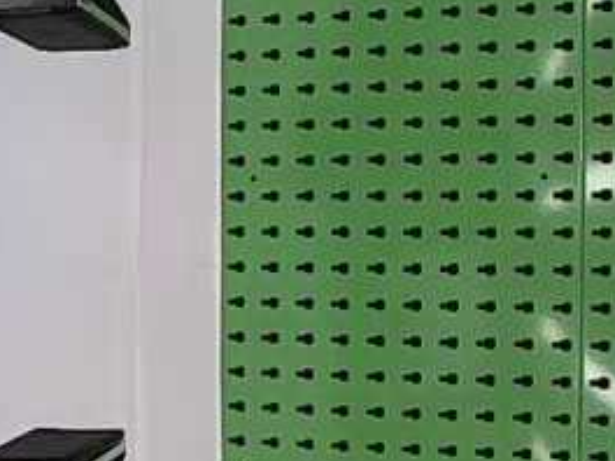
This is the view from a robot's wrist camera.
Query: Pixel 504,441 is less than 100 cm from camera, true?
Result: yes
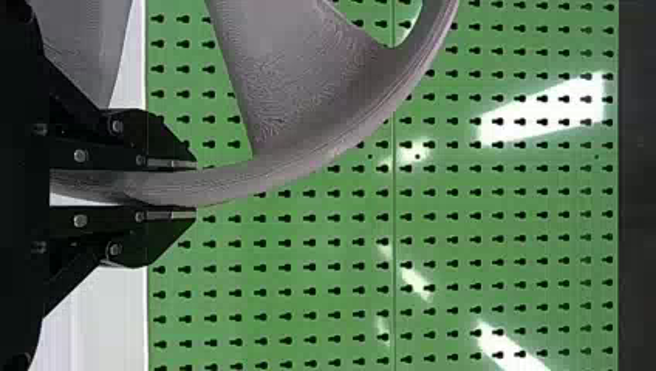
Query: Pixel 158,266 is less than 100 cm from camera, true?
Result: yes
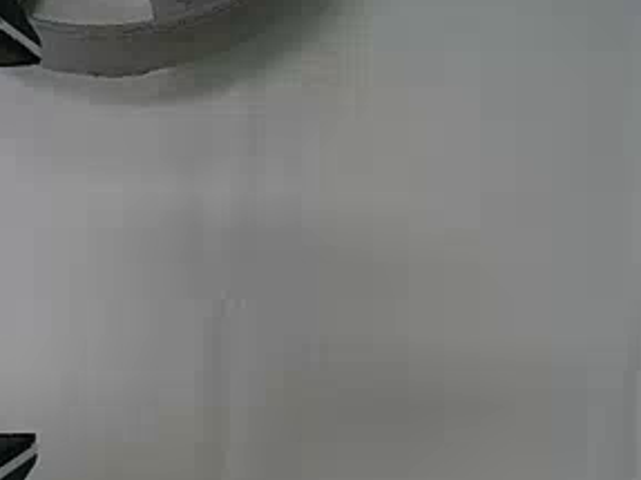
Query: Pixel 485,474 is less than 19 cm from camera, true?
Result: no
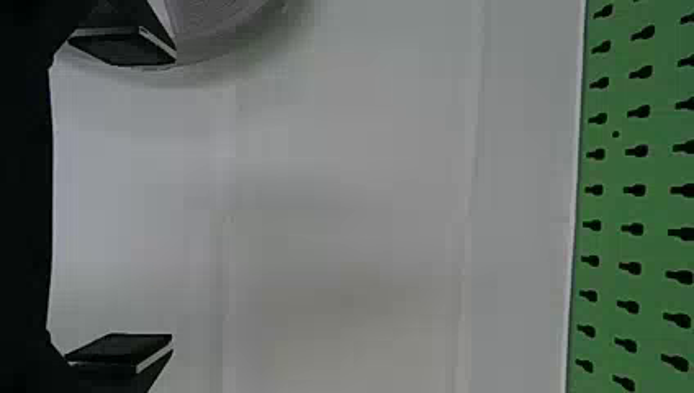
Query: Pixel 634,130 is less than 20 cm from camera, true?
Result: no
